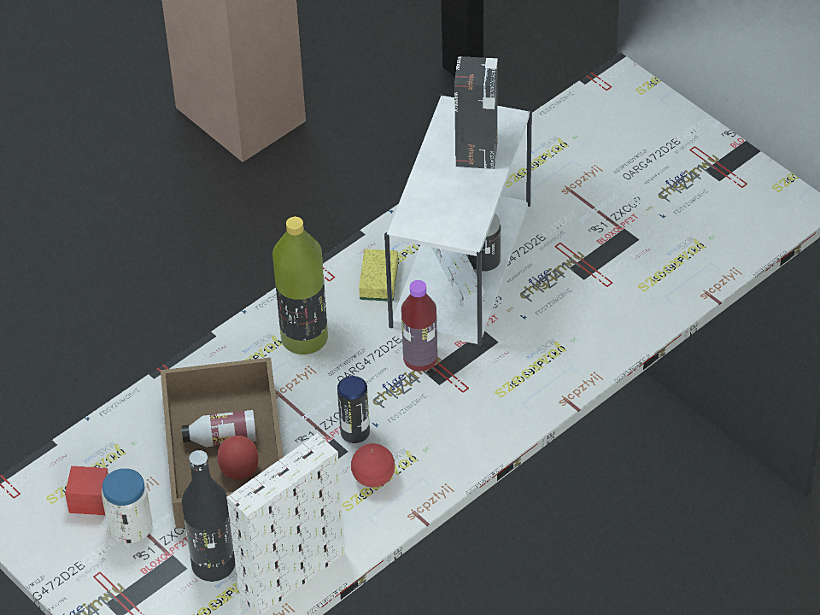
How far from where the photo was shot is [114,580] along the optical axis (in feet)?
14.639

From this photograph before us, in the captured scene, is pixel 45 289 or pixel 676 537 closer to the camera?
pixel 676 537

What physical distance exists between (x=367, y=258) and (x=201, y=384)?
1.380 ft

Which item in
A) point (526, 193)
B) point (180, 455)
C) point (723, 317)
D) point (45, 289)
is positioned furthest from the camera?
point (45, 289)

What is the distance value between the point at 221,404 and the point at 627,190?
3.024 ft

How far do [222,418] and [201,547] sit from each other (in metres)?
0.312

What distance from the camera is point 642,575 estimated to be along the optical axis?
18.205 feet

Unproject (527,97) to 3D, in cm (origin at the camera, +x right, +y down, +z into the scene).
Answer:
(29.4, -52.5, 649.8)

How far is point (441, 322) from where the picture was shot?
15.774 feet

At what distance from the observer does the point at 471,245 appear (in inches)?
181.22

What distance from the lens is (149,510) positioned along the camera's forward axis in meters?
4.487

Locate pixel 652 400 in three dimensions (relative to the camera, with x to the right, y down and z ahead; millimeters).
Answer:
(547, 209, 5859)

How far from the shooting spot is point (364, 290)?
4.843 m

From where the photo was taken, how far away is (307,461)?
167.52 inches

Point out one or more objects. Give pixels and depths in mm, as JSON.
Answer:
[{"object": "box", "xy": [476, 112], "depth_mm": 4617}, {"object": "can", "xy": [354, 409], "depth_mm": 4564}]

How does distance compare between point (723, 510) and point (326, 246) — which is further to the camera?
point (326, 246)

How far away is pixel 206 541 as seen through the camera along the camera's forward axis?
171.85 inches

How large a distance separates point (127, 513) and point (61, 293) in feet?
5.734
